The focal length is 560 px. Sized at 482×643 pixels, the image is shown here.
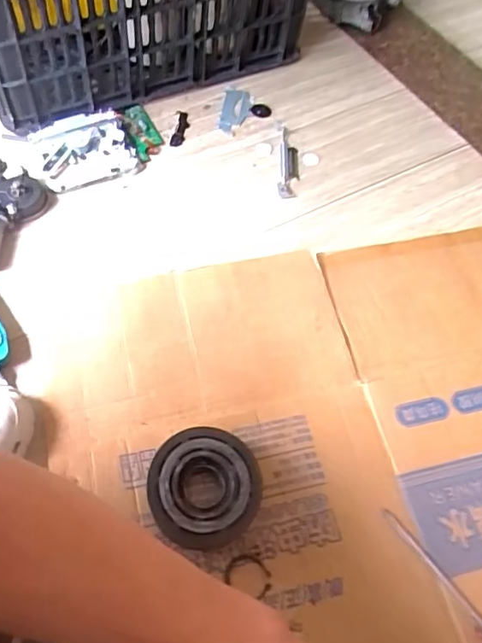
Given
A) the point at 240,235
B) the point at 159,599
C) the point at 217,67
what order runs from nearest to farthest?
1. the point at 159,599
2. the point at 240,235
3. the point at 217,67

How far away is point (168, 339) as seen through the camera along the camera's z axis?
0.58 metres

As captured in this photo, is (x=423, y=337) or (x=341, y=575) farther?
(x=423, y=337)

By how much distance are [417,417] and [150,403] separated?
269mm

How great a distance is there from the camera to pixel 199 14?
0.71 metres

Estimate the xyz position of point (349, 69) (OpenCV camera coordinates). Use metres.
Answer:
(0.168, -0.394, 0.867)

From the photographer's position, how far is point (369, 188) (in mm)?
750

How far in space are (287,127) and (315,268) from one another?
0.883 ft

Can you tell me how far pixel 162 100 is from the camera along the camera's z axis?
0.78 m

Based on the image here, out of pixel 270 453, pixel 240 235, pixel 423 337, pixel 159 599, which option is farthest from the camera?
pixel 240 235

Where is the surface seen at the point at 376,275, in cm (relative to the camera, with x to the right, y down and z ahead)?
(15.6, -5.4, 65.2)

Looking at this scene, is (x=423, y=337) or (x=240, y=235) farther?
(x=240, y=235)

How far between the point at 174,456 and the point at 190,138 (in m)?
0.46

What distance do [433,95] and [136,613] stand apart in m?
0.83

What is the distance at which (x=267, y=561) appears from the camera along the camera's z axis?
0.51 m

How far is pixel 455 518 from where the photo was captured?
0.54 metres

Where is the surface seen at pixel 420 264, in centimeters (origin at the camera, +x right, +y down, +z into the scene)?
(21.2, -6.8, 67.0)

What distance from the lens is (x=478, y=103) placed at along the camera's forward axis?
850 mm

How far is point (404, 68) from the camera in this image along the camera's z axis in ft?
2.88

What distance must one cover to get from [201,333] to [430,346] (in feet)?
0.82

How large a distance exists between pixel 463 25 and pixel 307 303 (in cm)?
66.9

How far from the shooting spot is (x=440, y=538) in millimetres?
531

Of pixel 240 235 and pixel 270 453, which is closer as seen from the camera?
pixel 270 453
